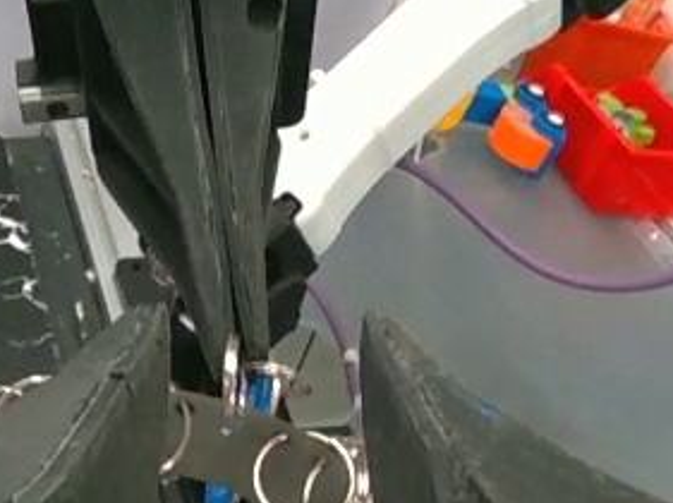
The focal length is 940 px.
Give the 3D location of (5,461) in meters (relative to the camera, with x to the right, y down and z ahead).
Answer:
(-0.029, 0.019, 0.082)

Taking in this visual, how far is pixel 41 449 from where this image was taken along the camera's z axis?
0.280 feet

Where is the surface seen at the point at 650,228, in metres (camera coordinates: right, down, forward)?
(0.291, -0.022, 0.894)

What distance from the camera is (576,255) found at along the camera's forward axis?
82.0cm

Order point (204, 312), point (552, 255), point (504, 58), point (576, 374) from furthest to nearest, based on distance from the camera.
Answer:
point (552, 255) → point (576, 374) → point (504, 58) → point (204, 312)

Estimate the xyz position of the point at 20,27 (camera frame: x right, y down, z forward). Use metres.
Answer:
(-0.230, -0.163, 0.663)

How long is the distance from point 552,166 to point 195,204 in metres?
0.753

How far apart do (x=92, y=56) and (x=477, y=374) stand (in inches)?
19.23

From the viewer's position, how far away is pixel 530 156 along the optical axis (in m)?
0.868

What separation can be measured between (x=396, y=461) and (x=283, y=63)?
0.157 m

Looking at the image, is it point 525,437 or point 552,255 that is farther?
point 552,255

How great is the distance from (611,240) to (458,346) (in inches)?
9.79

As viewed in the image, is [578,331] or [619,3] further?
[578,331]

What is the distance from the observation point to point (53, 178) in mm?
682

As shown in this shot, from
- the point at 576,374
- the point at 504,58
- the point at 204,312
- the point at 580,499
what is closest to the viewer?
the point at 580,499

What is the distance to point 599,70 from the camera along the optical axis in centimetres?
257.2

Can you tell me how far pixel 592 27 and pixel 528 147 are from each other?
172.9 cm

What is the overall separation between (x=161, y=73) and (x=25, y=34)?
0.520 m

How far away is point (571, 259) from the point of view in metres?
0.811

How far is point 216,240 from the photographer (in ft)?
0.673

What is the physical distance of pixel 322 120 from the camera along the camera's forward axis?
0.483 m

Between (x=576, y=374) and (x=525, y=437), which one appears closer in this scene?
(x=525, y=437)

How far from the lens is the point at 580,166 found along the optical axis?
2.895 ft
